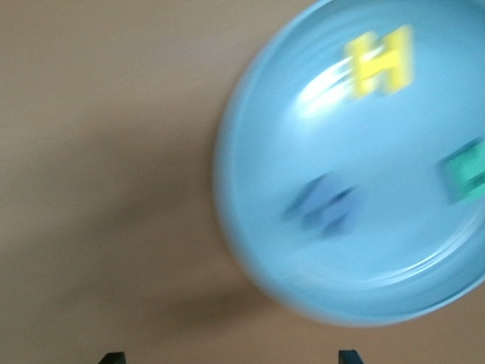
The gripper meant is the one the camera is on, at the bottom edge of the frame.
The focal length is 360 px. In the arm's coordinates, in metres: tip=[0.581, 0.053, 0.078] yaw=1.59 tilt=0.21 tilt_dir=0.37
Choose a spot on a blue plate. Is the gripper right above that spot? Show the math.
Blue plate: pixel (404, 251)
Going straight down, the gripper lands at: (230, 276)
Offset right in the image ≈ 0.117 m
Offset up in the image ≈ 0.015 m
Image right, in the arm's axes = (cos(yaw), sin(yaw)) = (cos(1.59), sin(1.59)) = (-0.019, 1.000)
Image up, in the arm's axes = (-sin(yaw), cos(yaw)) = (-1.000, -0.019)
Move = offset right × image right + offset up × image up = 0.117 × (-0.019, 1.000) + 0.015 × (-1.000, -0.019) = (-0.017, 0.117) m
Goal = tip + move = (0.581, 0.053) + (-0.017, 0.117) = (0.564, 0.170) m
Length of the move = √((-0.017)² + 0.117²) = 0.118 m
Lined up (within 0.02 m)? 0.118 ≥ 0.02, so no
